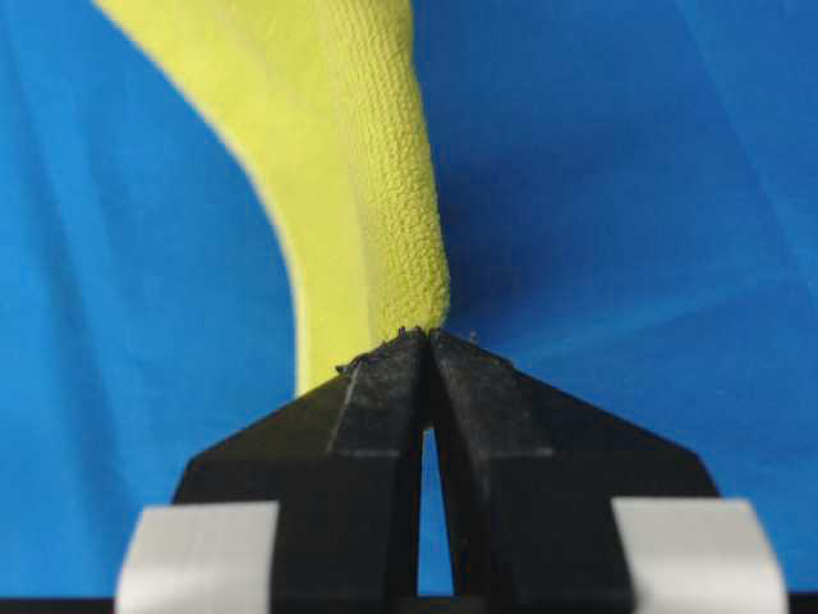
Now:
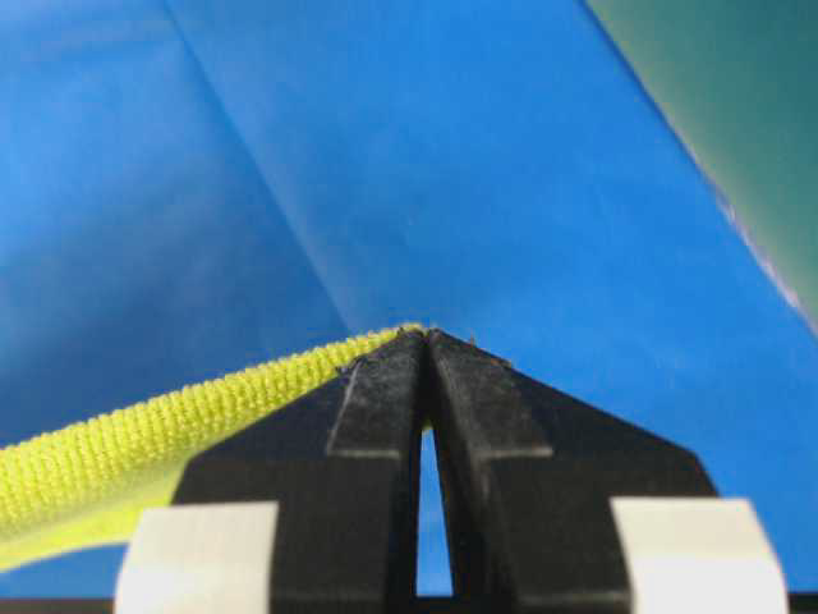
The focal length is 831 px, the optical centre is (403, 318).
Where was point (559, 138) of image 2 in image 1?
out of view
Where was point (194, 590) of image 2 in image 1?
on the gripper
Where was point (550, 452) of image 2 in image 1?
on the gripper
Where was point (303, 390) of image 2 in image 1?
moved
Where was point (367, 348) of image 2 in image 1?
moved
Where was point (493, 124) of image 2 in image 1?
out of view
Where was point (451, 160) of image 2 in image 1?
out of view
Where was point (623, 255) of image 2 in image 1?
out of view
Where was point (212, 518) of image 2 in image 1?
on the gripper
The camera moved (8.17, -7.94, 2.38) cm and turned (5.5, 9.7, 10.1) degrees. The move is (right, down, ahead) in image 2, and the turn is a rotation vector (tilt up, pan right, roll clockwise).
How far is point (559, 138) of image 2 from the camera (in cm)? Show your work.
Same point in image 1: out of view, so can't triangulate
Depth by eye ~ 37.4 cm
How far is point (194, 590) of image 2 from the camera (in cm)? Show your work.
Same point in image 1: it moves with the camera, so can't triangulate
Depth by eye ~ 7.7 cm
